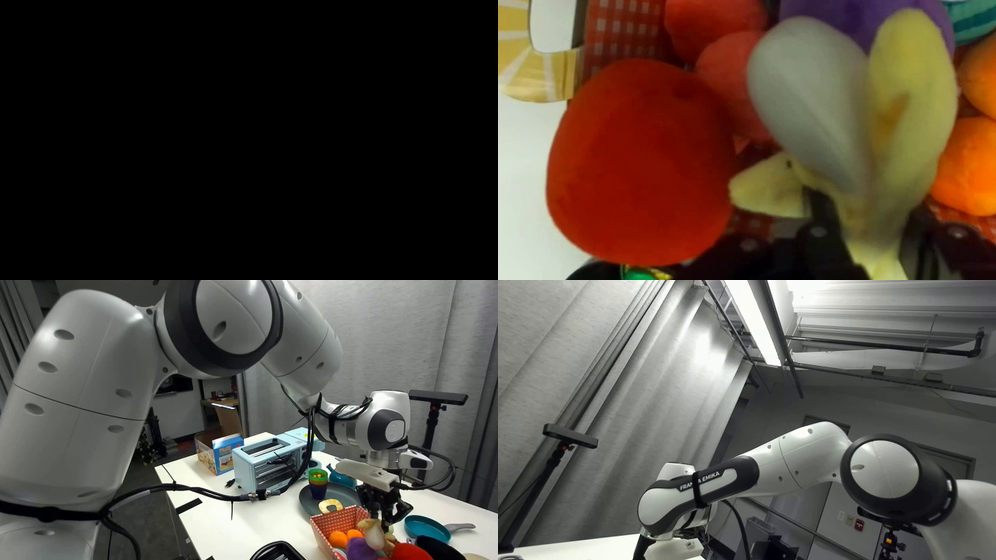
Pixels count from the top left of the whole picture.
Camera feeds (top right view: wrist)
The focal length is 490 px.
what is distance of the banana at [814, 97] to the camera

14.3 centimeters

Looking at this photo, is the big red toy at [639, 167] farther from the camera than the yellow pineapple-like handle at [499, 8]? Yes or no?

no

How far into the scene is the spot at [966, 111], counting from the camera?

27.3 centimeters

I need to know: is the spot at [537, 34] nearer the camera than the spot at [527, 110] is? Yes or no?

yes

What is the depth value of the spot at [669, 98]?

17.6 centimeters

